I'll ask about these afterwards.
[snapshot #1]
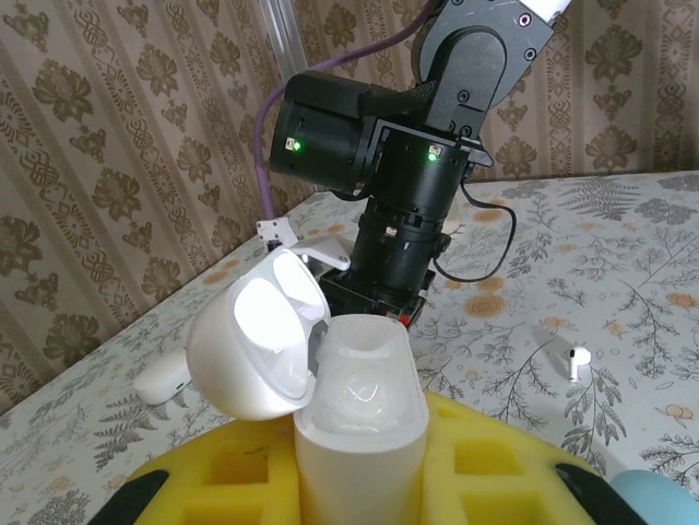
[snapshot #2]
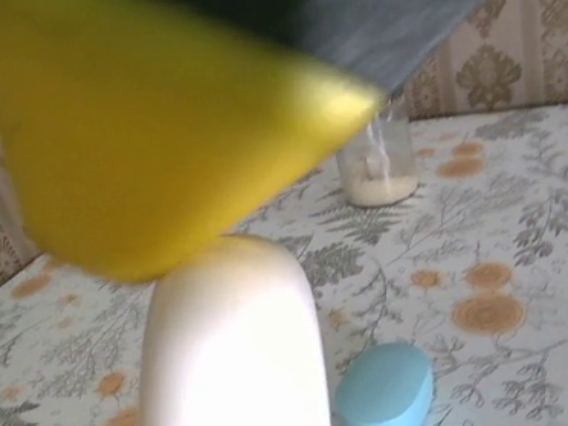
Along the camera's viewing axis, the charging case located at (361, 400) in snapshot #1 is 6.5 cm out.
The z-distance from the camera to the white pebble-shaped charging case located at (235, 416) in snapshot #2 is 5.4 cm.
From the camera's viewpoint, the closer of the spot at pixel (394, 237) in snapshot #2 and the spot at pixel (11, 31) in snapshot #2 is the spot at pixel (11, 31) in snapshot #2.
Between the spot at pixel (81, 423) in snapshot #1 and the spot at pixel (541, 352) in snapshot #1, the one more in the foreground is the spot at pixel (541, 352) in snapshot #1.
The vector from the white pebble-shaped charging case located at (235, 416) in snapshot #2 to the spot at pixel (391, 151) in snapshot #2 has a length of 46.1 cm.
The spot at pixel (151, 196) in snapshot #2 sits 5.3 cm from the camera.
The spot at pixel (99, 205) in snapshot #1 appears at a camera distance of 55.6 cm.
